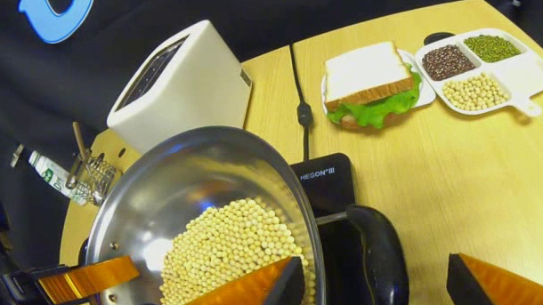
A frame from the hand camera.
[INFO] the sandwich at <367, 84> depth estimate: 291 mm
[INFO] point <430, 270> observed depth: 186 mm
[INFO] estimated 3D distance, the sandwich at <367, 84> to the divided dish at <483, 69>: 142 mm
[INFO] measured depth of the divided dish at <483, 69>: 247 mm
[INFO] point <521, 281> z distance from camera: 75 mm
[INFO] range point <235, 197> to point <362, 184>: 126 mm
